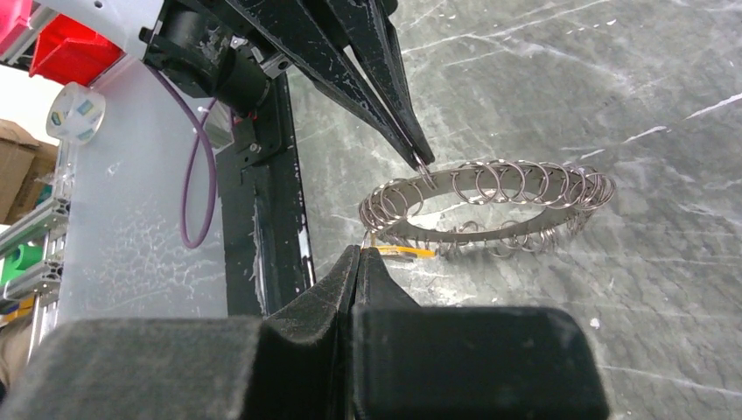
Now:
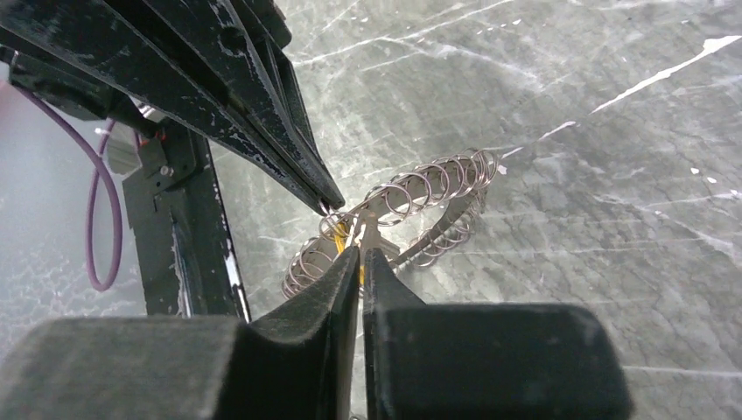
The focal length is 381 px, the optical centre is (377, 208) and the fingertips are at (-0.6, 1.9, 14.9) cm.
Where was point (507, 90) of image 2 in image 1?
[593, 91]
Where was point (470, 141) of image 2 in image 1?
[548, 139]
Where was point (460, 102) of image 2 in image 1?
[542, 101]
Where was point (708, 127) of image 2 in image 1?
out of view
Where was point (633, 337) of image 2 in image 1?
[711, 355]
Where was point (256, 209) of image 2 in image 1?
[331, 189]
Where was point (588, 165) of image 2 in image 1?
[676, 173]
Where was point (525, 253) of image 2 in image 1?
[595, 255]
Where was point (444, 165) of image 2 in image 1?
[521, 166]
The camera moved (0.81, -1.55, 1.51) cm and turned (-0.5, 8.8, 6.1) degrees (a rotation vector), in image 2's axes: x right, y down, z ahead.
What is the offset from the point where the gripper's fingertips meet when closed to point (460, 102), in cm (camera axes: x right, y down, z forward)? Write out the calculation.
In image 1: (542, 101)
Lens distortion: small, but the parallax is too slight for a reliable depth
Depth by eye ≈ 31.8 cm
Right of the camera = (x − centre x) × depth ÷ focal length = (460 − 377) × 31.8 ÷ 381 = 6.9 cm
Down from the camera = (y − centre y) × depth ÷ focal length = (102 − 208) × 31.8 ÷ 381 = -8.8 cm
From the fingertips = (right, down, depth) − fingertips = (6.9, -8.8, 31.8) − (-0.6, 1.9, 14.9) = (7.5, -10.7, 16.9) cm
Between the fingers? no
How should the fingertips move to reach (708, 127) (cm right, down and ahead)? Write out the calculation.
In image 1: out of view, so can't triangulate
Depth by eye ≈ 25.0 cm
Right of the camera ≈ 22.0 cm
Down from the camera ≈ -5.4 cm
From the fingertips = (right, down, depth) − fingertips = (22.0, -5.4, 25.0) − (-0.6, 1.9, 14.9) = (22.6, -7.3, 10.1) cm
Between the fingers? no
